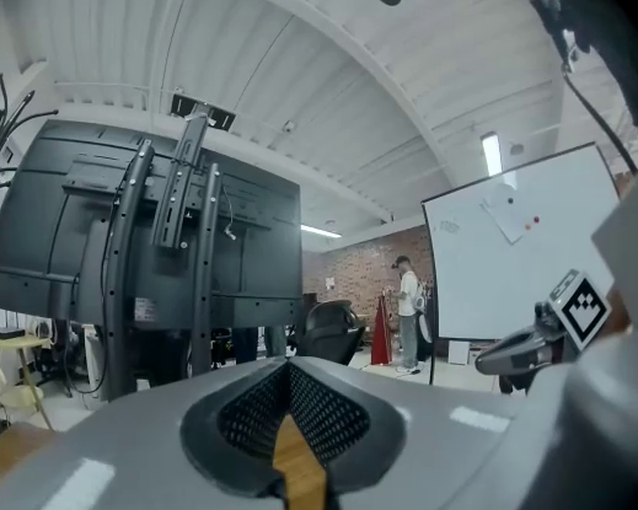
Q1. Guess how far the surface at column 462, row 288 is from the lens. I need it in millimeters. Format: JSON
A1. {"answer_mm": 870}

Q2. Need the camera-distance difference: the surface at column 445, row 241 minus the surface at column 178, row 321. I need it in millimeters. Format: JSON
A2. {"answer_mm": 598}

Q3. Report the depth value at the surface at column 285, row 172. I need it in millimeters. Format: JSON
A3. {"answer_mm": 2169}

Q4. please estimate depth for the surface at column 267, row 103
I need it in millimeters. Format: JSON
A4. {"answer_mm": 1422}

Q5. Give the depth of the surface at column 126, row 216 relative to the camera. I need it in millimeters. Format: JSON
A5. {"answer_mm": 270}

